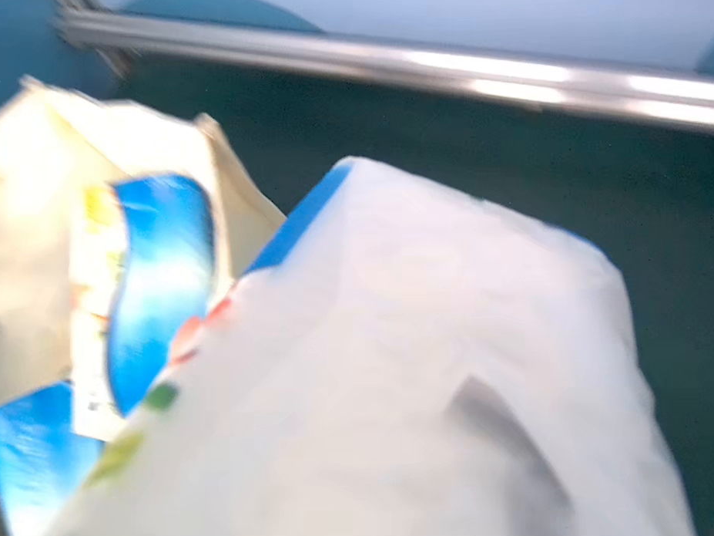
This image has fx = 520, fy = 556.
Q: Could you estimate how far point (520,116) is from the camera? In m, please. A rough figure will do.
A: About 0.58 m.
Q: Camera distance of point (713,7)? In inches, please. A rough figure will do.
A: The depth is 16 in.
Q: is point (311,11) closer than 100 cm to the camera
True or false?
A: True
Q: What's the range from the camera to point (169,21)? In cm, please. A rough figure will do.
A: About 68 cm.
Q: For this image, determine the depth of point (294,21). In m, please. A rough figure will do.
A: 0.61 m from the camera.
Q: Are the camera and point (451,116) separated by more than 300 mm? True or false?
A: True
